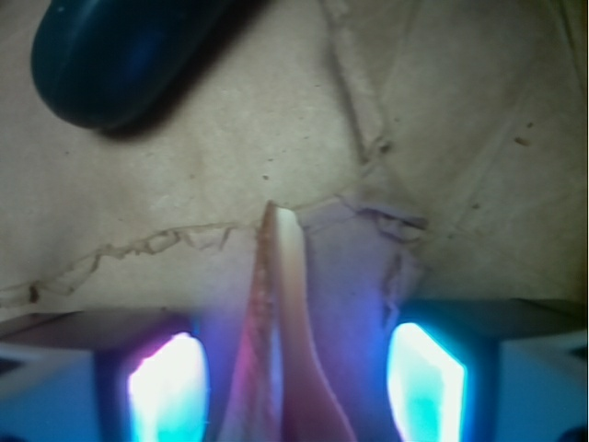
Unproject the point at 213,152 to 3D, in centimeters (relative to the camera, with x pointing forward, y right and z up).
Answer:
(6.3, -1.4, 1.5)

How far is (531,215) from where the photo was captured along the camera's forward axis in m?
0.059

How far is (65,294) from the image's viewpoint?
0.064m

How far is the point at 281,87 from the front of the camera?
6.2cm

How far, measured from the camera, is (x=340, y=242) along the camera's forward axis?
6.1 cm

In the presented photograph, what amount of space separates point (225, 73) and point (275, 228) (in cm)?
3.4

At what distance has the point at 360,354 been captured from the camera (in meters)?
0.062

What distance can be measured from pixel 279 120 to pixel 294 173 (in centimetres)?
1.1

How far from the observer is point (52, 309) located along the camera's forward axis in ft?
0.210

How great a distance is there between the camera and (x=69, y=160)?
0.211ft

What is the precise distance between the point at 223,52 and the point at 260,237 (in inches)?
1.55

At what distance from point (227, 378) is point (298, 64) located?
0.220 feet

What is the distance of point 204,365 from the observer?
6.4cm

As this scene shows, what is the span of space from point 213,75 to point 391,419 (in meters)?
0.082

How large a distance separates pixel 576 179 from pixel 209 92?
0.261 feet

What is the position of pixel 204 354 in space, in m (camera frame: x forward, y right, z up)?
(0.063, -0.016, -0.027)

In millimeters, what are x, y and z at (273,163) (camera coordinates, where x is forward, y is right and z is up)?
(62, -1, 13)

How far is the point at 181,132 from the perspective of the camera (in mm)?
63
